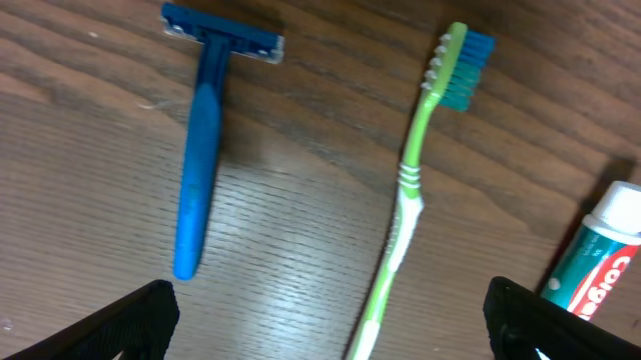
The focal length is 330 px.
To correct an aim that landed on the blue razor at [225, 36] when the green toothpaste tube at [604, 246] was the target, which way in the image should it move, right or left? right
From the wrist camera's view, on which side of the gripper, left or right, could another object sit without sharing the green toothpaste tube at [604, 246]'s side? left
Would nudging the camera rightward bring the toothbrush at [466, 46] closer to the middle of the view? yes
Starting at the toothbrush at [466, 46] and applying the offset to the blue razor at [225, 36] twice, on which side of the blue razor at [225, 36] do you land, right or left? left
With a dark bar growing down from the image's top, would the green toothpaste tube at [604, 246] stay uncovered longer than the blue razor at [225, 36]? yes
